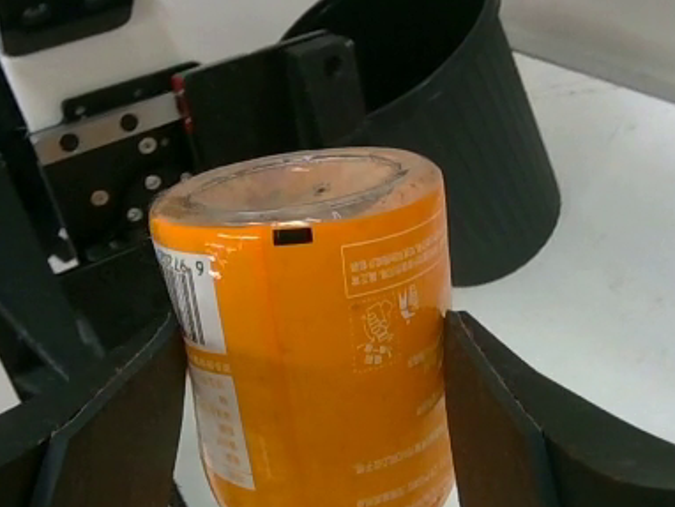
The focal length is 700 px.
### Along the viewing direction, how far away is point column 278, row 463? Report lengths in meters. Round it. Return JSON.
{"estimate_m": 0.14}

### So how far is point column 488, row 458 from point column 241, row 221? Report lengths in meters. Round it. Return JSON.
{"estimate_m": 0.06}

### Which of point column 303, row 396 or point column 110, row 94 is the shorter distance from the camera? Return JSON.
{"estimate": "point column 303, row 396"}

